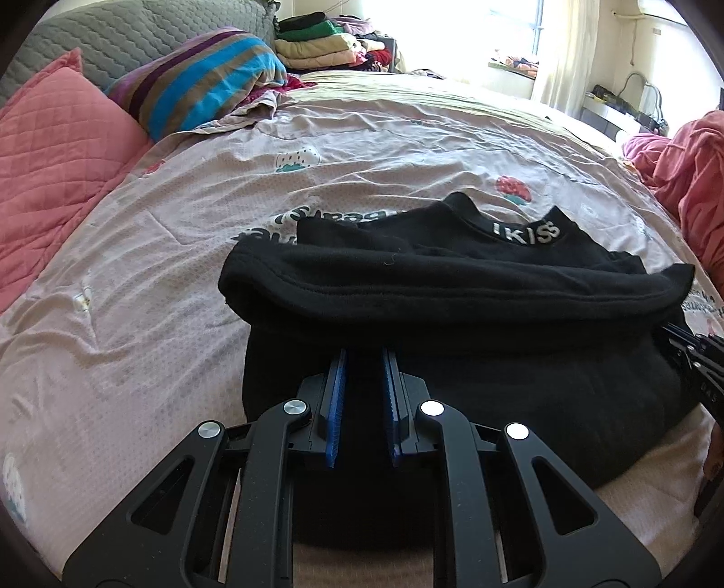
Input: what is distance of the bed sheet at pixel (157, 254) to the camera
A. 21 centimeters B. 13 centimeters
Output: A
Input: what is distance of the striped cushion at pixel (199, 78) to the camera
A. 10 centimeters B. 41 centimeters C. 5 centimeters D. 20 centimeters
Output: B
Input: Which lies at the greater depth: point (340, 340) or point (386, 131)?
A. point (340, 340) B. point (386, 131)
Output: B
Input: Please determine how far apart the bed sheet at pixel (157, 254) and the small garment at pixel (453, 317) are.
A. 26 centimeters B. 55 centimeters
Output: A
